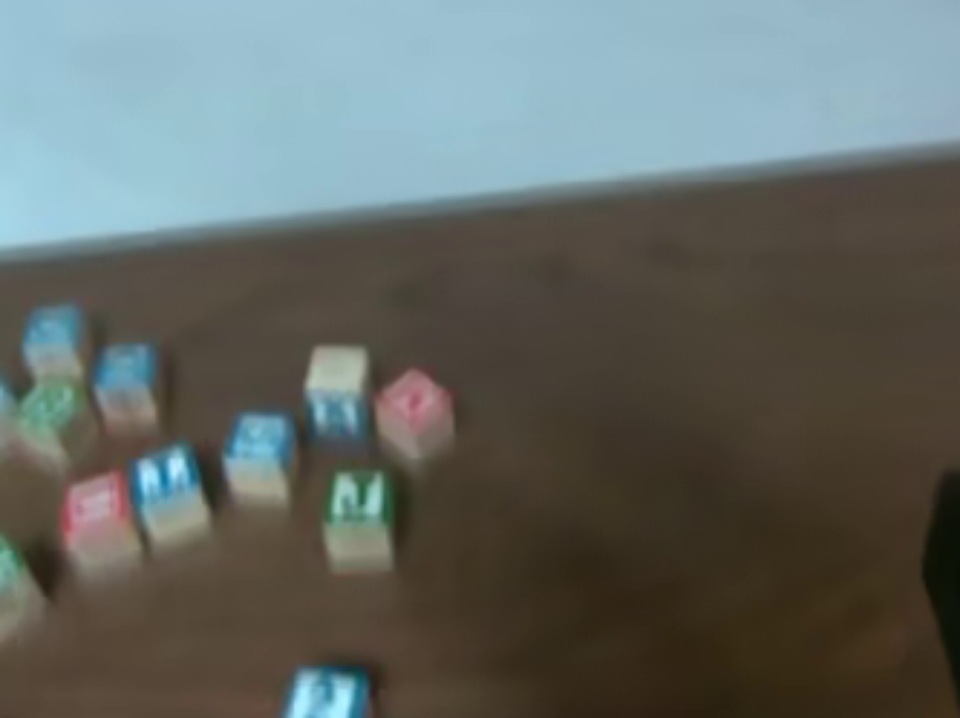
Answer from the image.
- Determine if the block at column 327, row 705 is positioned left of the end effector.
- yep
- From the gripper's perspective, how far above or below its aim is the block at column 327, row 705?
- 24.6 cm down
